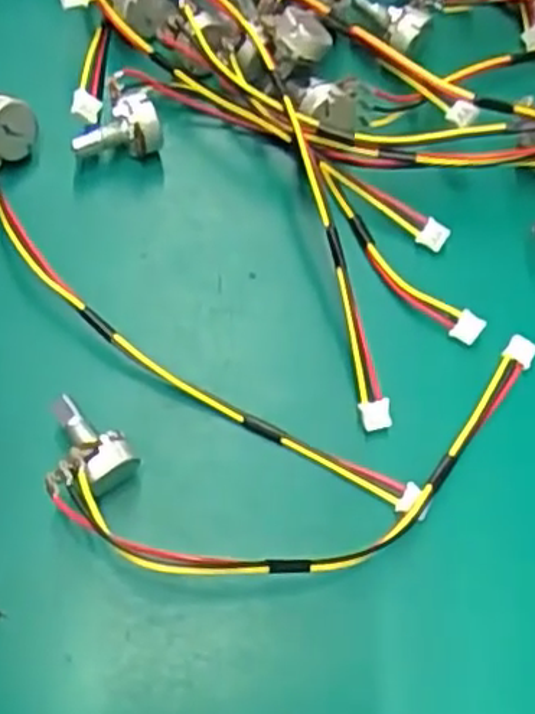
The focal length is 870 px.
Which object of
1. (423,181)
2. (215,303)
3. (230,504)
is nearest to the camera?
(230,504)

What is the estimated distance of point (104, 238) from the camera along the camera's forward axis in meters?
0.243

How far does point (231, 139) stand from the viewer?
0.264 meters

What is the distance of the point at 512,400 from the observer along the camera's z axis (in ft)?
0.754

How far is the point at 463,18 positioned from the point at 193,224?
0.109 meters

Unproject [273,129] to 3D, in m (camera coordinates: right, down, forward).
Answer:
(0.002, -0.064, 0.251)

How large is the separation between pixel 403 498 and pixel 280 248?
0.079 m

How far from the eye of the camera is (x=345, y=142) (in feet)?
0.797

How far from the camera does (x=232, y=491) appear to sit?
0.216 metres

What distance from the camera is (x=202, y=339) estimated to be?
0.231 metres

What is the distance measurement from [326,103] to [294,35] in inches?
0.85

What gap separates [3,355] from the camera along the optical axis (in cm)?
24.1

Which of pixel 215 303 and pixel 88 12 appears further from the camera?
pixel 88 12

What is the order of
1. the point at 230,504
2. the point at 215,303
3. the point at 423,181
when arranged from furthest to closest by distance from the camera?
the point at 423,181, the point at 215,303, the point at 230,504

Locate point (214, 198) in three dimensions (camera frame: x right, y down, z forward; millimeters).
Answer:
(-15, -45, 255)

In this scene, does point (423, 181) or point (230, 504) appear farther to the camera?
point (423, 181)

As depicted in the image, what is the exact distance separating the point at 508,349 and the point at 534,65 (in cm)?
10.2

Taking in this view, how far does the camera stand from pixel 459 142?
0.240m

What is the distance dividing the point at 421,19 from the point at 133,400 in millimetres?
140

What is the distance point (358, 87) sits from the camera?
25.1 cm

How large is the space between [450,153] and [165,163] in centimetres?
8.1

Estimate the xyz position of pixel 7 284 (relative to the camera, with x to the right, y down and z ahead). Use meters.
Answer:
(-0.071, -0.020, 0.239)

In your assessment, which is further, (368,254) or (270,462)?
(368,254)
